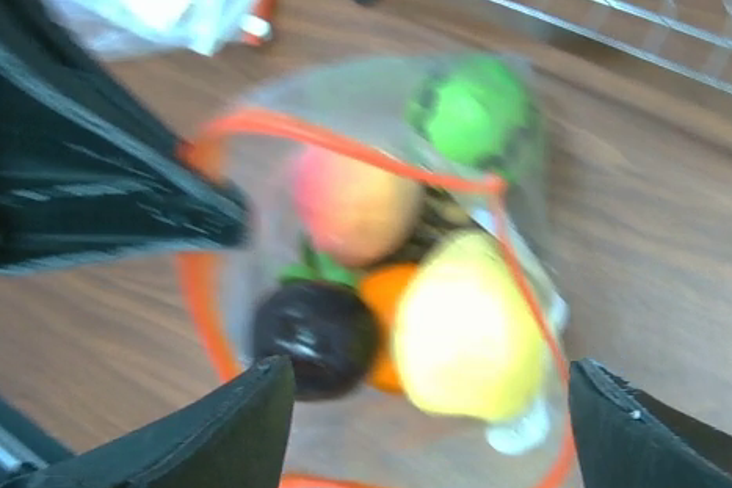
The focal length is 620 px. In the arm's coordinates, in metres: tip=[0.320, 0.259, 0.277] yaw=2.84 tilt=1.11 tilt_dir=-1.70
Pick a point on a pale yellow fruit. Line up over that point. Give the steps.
Pale yellow fruit: at (467, 336)
Where the gripper would land: (521, 392)
Error right in the image ≈ -0.020 m
Error up in the image ≈ 0.023 m
Image right, in the arm's axes = (cos(yaw), sin(yaw)) = (cos(2.84), sin(2.84)) = (-0.955, 0.297)
Image up, in the arm's axes = (-sin(yaw), cos(yaw)) = (-0.297, -0.955)
Move = error right · image right + error up · image up = -0.020 · (-0.955, 0.297) + 0.023 · (-0.297, -0.955) = (0.012, -0.028) m
New position = tip + move = (0.320, 0.259) + (0.012, -0.028) = (0.332, 0.231) m
Length of the move = √(0.012² + (-0.028)²) = 0.030 m
Lined up before the move (within 0.02 m)? 0.030 ≥ 0.02, so no
